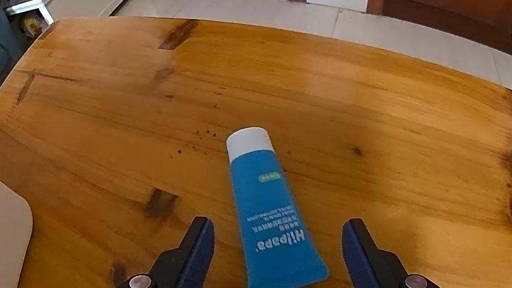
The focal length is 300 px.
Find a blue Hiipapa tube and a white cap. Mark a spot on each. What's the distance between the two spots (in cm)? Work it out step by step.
Blue Hiipapa tube: at (283, 259), depth ~ 13.0 cm
White cap: at (248, 140), depth ~ 14.8 cm
Difference across the image ~ 5.7 cm
Depth difference = 14.8 - 13.0 = 1.8 cm
Straight-line distance = sqrt(difference across the image**2 + depth difference**2) = sqrt(5.7**2 + 1.8**2) = 6.0 cm
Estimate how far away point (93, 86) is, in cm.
20.9
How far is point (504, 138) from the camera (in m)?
0.164
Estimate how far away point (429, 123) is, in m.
0.173
